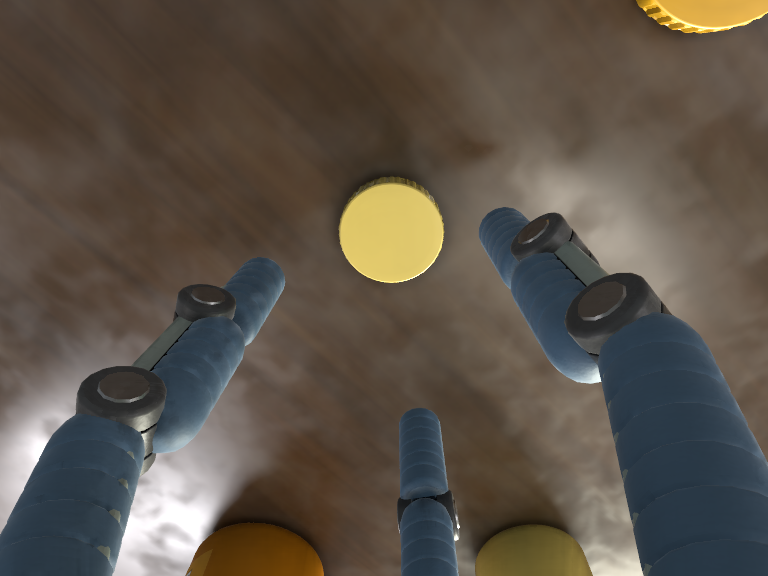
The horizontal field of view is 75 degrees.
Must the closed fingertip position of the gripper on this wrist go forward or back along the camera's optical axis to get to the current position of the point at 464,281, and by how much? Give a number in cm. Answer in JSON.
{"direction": "forward", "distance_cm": 12.4}

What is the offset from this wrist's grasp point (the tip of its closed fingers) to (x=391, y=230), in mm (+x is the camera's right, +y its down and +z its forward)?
(1, -45, 97)

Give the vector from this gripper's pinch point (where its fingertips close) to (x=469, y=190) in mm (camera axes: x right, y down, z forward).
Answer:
(43, -67, 102)

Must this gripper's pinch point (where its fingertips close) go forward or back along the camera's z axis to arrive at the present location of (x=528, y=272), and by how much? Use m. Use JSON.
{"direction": "back", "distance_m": 0.055}

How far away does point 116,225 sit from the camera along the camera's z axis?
28.1 centimetres

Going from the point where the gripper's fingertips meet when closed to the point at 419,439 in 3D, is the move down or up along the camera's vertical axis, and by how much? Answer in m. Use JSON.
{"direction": "down", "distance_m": 0.039}

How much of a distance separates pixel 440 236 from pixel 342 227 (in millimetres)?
52

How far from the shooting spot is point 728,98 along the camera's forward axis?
0.814ft

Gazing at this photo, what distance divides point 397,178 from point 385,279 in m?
0.055

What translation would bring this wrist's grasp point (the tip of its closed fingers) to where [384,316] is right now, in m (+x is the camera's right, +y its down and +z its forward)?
(-0.003, 0.003, 0.134)

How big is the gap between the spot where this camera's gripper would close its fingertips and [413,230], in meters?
0.107

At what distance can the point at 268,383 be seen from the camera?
32.1 centimetres

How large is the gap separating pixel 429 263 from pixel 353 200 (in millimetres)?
53

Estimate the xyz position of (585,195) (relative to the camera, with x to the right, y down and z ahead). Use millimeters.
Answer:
(109, -50, 269)

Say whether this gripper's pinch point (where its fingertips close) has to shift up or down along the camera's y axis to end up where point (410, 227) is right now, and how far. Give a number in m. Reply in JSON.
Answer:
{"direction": "up", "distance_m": 0.046}

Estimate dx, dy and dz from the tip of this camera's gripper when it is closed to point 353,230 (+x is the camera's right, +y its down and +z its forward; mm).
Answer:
(-19, -45, 97)

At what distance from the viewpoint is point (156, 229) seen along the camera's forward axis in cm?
28.1

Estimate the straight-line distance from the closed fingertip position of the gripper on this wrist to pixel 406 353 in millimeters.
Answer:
146

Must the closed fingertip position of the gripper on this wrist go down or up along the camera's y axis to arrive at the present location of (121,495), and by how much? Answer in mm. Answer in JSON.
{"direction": "down", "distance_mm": 18}

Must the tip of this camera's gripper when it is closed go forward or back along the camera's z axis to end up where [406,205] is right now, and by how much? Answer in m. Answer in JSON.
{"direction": "forward", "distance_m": 0.091}
